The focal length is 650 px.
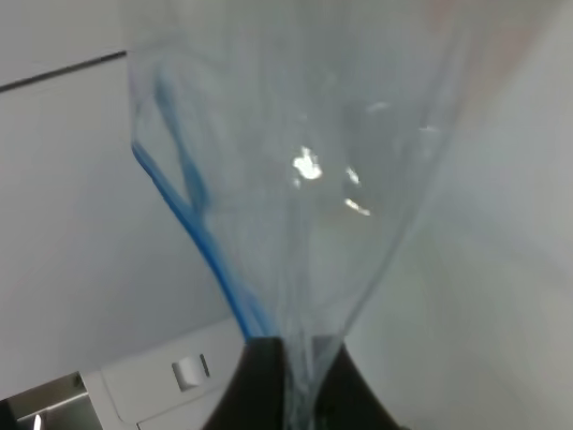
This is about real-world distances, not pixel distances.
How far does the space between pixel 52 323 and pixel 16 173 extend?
0.195 metres

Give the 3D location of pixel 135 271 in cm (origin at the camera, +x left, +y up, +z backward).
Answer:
(17.2, -6.5, -74.4)

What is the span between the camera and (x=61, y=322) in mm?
752

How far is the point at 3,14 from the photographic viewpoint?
0.559 meters

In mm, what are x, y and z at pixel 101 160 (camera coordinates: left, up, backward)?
(188, 56, -664)

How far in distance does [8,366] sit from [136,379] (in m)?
0.932

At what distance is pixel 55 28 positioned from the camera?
574 mm

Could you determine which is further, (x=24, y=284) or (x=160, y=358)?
(x=160, y=358)

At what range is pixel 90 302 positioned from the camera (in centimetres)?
75.0

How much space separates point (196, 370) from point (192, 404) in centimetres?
11.2

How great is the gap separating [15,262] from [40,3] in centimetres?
27.7

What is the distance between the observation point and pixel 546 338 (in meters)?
0.253

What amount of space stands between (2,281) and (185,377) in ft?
3.489

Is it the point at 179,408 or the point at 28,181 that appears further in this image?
the point at 179,408

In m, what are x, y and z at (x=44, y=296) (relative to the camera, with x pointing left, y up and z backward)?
(0.269, -0.091, -0.725)

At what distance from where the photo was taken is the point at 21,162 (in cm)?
64.2

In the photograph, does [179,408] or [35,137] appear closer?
[35,137]

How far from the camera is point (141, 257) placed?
735 millimetres

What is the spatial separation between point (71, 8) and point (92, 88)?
0.265 feet

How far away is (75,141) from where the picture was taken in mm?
646

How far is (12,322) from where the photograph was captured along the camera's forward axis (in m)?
0.730
